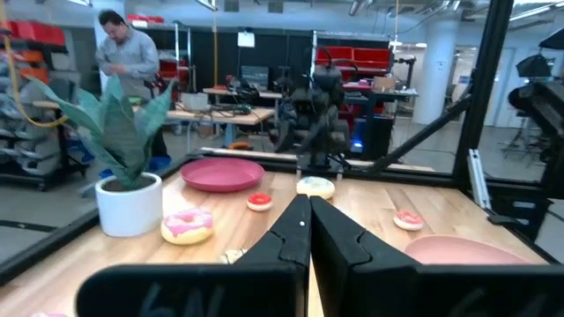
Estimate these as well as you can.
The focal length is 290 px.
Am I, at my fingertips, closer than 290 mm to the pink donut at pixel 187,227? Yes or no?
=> no
